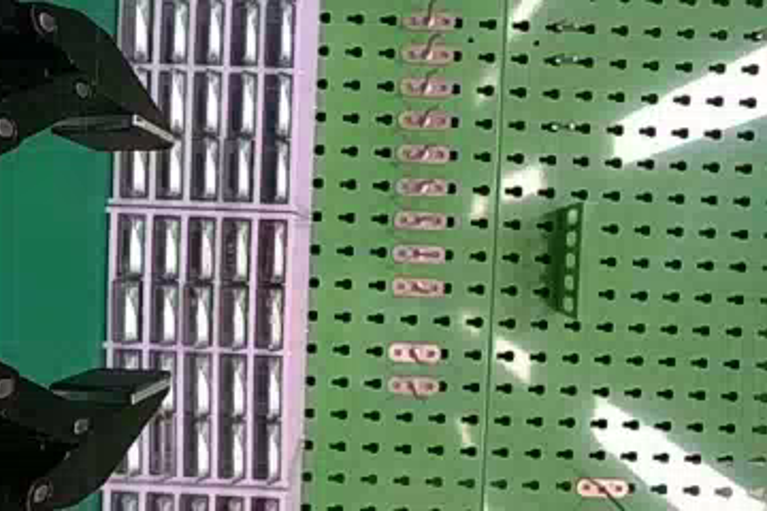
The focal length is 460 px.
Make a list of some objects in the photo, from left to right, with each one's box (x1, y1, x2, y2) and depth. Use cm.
- silver metal piece: [119, 215, 145, 277], 54.1 cm
- silver metal piece: [151, 285, 179, 345], 54.2 cm
- silver metal piece: [153, 217, 181, 279], 53.8 cm
- silver metal piece: [187, 287, 213, 347], 53.5 cm
- silver metal piece: [190, 219, 217, 281], 53.8 cm
- silver metal piece: [224, 219, 251, 283], 53.8 cm
- silver metal piece: [262, 287, 283, 351], 53.9 cm
- silver metal piece: [275, 75, 294, 138], 53.2 cm
- silver metal piece: [392, 245, 445, 264], 69.2 cm
- silver metal piece: [392, 277, 445, 298], 69.5 cm
- silver metal piece: [394, 211, 447, 230], 69.1 cm
- silver metal piece: [396, 179, 450, 196], 69.1 cm
- silver metal piece: [396, 145, 450, 164], 69.1 cm

